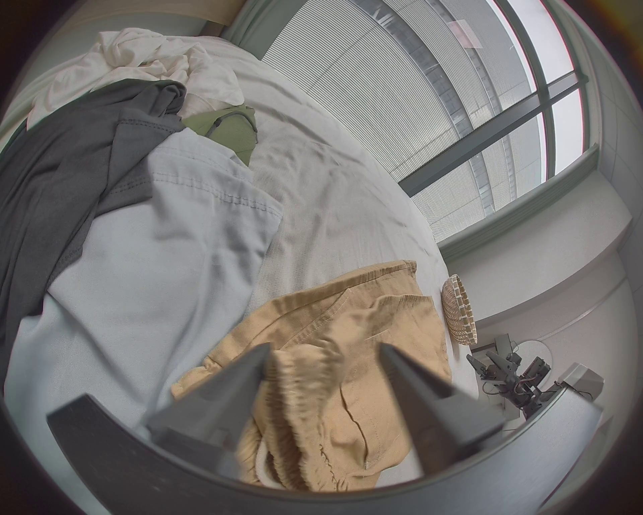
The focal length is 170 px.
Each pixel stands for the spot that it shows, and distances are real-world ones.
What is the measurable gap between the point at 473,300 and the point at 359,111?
202.6cm

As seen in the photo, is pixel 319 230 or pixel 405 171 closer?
pixel 319 230

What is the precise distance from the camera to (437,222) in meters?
1.553

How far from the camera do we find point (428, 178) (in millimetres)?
1134

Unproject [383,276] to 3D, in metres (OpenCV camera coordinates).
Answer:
(0.104, 0.031, 0.284)

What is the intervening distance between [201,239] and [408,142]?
1.457 m

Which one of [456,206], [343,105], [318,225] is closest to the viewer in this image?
[318,225]

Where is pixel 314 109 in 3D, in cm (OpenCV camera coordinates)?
(-3.2, -61.9, 58.8)

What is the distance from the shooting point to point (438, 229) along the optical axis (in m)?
1.600

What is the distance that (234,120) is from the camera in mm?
159

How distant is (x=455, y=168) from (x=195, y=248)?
5.349 ft

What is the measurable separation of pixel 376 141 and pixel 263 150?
1.153m

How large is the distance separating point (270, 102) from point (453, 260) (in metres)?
2.200

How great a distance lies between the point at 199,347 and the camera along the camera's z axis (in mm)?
83

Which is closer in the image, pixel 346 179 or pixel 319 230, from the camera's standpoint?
pixel 319 230

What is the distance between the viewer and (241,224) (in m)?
0.137

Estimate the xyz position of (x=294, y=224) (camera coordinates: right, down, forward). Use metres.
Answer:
(-0.032, -0.040, 0.203)

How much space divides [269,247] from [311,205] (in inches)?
4.40

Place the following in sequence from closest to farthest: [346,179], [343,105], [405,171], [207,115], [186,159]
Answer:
[186,159] < [207,115] < [346,179] < [343,105] < [405,171]

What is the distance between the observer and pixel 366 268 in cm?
25.1

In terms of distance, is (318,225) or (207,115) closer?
(207,115)

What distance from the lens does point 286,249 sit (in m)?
0.179

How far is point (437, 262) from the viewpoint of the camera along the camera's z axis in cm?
82.4
